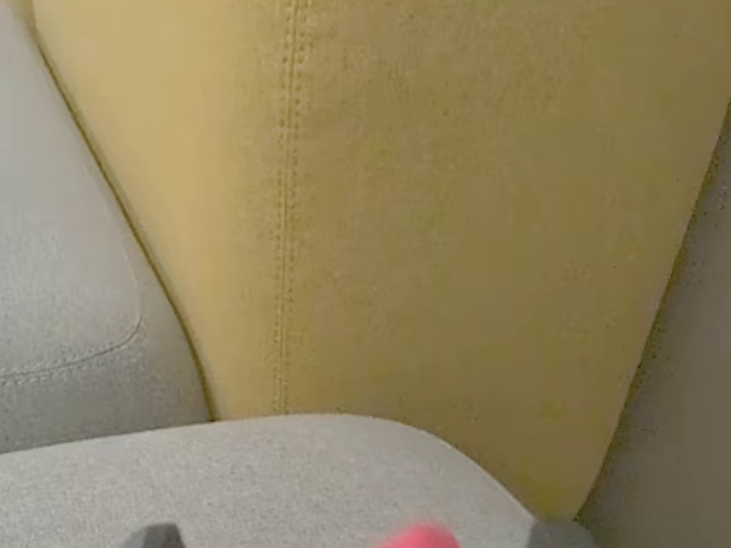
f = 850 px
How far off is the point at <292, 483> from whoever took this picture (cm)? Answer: Approx. 37.5 cm
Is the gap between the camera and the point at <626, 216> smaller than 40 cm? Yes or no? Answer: No
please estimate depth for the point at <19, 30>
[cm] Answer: Approx. 114.6 cm
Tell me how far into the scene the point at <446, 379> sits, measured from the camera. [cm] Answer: Approx. 53.5 cm
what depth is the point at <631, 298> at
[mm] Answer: Approx. 572 mm
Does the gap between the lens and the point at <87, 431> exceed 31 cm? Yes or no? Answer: Yes
